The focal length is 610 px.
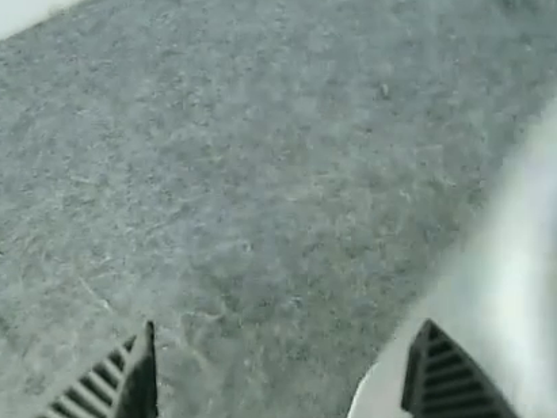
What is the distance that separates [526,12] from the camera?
1.416ft

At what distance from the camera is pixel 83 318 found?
1.079 feet

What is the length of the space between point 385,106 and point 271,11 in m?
0.113

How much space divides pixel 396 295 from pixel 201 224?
0.384 ft

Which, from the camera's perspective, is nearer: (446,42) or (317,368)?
(317,368)

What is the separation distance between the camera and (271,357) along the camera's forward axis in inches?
12.45

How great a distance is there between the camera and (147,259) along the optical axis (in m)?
0.346

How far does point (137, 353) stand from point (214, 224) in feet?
0.794

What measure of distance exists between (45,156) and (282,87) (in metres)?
0.160

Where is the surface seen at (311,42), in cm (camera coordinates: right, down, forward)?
(2.1, -11.1, 42.7)

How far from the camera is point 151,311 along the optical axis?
330 millimetres

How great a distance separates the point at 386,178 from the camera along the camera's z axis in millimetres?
370

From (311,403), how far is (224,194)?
0.133 m

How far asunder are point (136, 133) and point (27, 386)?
6.70 inches

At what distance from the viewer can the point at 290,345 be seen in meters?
0.319

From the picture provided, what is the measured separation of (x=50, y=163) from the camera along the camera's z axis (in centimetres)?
38.3

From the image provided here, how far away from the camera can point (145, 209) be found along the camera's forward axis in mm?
364

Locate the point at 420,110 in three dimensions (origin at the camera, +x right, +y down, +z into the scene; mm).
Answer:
(87, -60, 395)

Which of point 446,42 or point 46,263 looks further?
point 446,42

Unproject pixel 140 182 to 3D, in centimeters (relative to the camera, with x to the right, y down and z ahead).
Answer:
(-8.5, -1.7, 37.3)
